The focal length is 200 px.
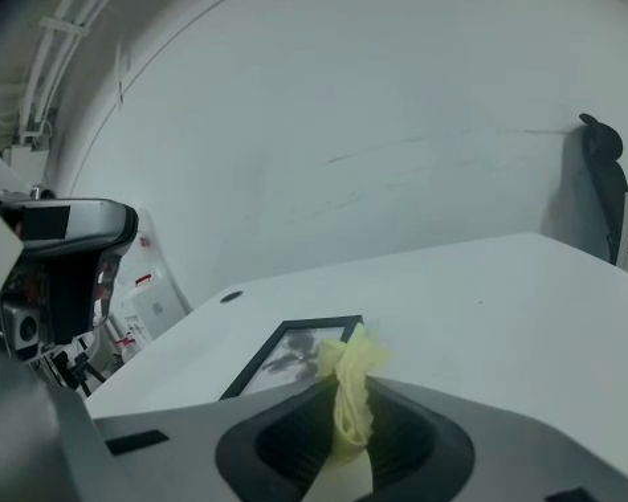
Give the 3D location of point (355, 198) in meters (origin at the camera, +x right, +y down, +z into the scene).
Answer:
(0.142, -0.189, 0.691)

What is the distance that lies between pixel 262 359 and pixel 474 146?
810 mm

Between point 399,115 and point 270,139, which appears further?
point 270,139

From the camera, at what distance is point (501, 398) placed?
3.18 inches

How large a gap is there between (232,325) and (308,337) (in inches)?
7.98

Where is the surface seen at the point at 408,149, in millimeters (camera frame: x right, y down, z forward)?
(298, -349, 588)

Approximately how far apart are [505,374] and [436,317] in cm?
10.4

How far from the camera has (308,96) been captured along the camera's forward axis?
649 millimetres

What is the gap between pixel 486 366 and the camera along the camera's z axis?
4.36 inches

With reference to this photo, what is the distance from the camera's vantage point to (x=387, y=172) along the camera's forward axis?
632 mm

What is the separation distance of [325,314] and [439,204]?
0.571 m

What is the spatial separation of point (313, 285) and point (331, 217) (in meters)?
0.382

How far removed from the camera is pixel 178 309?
1146 millimetres

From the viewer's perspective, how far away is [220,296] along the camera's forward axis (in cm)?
56.9

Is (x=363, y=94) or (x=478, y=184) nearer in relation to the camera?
(x=478, y=184)

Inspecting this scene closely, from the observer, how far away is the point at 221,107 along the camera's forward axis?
2.504ft

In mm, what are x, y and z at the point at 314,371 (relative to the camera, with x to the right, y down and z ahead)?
(-3, 110, 165)

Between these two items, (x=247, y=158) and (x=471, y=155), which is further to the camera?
(x=247, y=158)

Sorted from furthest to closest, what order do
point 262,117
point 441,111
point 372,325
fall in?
point 262,117 → point 441,111 → point 372,325

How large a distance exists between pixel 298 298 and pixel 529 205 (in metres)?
0.836

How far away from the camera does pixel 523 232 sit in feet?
1.618

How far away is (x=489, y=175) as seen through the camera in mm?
506

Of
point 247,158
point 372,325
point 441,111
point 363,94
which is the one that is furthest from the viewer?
point 247,158
